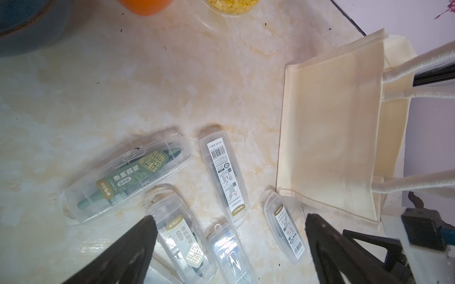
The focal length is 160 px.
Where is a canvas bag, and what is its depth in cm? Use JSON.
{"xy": [349, 91], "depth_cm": 22.3}
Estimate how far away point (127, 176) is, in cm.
17.6
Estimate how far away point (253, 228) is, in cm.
27.1
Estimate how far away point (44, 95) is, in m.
0.160
